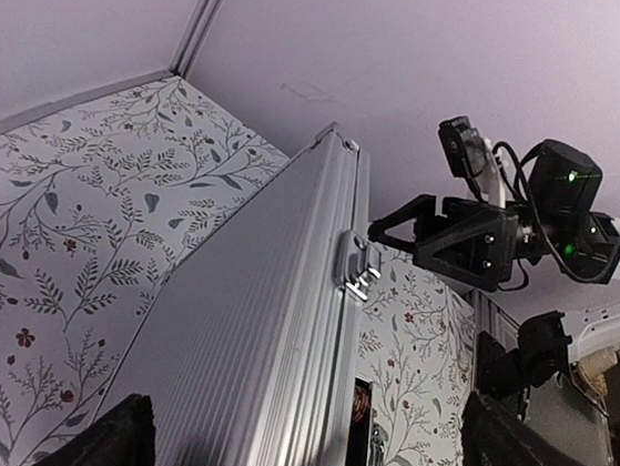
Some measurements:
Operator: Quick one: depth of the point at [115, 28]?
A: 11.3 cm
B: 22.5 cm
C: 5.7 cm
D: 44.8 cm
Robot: D
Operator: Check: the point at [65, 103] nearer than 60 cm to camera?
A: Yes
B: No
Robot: A
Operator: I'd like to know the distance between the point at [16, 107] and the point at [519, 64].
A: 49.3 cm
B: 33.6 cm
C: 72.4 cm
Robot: C
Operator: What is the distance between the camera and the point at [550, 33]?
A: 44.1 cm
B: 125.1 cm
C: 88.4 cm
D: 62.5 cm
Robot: A
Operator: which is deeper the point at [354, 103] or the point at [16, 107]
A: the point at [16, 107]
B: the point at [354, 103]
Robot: B
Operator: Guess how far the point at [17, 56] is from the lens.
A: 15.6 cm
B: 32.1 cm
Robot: B
